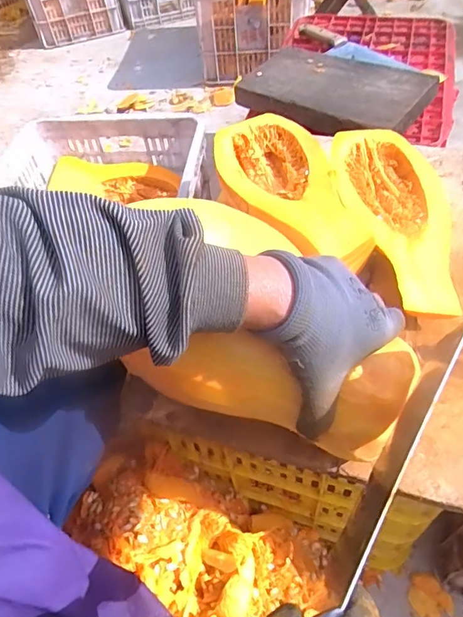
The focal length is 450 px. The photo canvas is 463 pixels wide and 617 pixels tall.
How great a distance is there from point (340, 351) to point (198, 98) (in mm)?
1470

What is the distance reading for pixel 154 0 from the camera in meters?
2.052

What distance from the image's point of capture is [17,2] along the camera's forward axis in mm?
2221

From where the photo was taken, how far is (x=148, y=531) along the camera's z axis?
0.474 m

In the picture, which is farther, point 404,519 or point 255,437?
point 404,519

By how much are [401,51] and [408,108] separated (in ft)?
1.130

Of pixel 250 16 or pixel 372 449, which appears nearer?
pixel 372 449

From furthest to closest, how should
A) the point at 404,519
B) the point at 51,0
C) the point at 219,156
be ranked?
the point at 51,0
the point at 219,156
the point at 404,519

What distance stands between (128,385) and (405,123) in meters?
0.606

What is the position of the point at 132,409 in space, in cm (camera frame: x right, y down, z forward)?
(-9.7, 9.9, 44.0)

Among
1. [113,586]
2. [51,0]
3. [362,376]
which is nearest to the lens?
[362,376]

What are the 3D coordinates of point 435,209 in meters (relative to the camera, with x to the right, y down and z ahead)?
(0.242, -0.118, 0.536)

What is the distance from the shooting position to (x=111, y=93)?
165.7 cm

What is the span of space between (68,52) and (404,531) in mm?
2159

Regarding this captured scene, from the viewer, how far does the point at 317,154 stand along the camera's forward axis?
0.563 metres

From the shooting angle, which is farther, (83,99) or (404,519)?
(83,99)

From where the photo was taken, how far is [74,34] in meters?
2.043

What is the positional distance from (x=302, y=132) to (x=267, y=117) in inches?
2.64

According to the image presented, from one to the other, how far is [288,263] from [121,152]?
0.760m

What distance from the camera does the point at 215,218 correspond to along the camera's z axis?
36.6 centimetres

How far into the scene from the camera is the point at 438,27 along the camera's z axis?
1.022 metres

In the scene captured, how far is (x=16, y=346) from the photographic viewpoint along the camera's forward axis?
23.5 cm

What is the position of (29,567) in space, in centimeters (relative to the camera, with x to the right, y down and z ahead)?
(-14.9, 19.1, 33.2)
